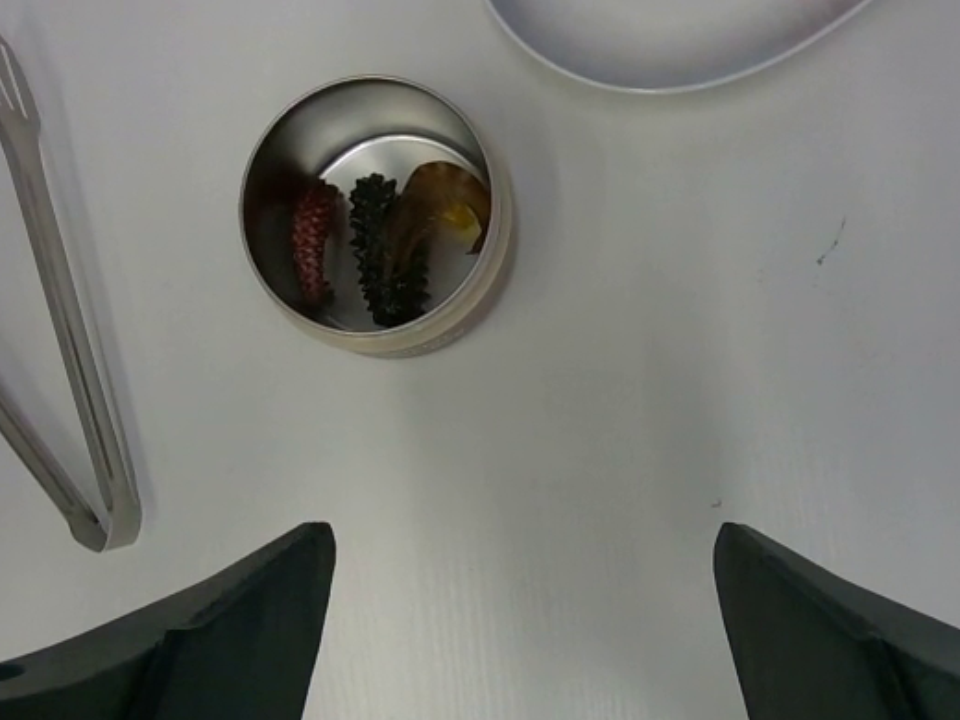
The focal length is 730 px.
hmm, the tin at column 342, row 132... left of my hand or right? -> Left, that's it.
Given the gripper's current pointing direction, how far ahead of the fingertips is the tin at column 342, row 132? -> Roughly 247 mm.
